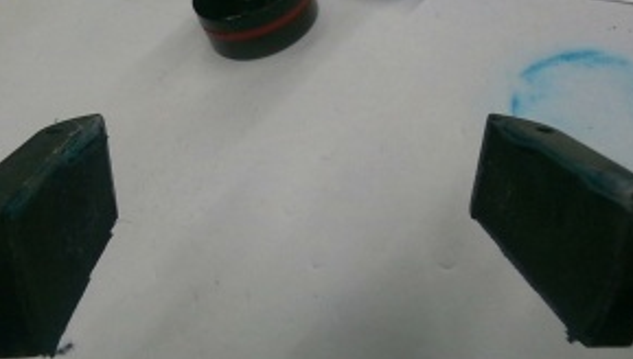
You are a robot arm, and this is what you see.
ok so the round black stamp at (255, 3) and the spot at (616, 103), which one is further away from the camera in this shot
The round black stamp at (255, 3)
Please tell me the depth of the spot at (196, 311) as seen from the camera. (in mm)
141 millimetres
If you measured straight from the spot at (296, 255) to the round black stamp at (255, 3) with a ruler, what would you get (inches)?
4.2 inches
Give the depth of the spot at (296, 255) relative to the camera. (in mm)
146 millimetres
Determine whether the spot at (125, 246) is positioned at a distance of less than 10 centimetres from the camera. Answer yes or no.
No
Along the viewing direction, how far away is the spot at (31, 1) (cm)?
30.0 centimetres
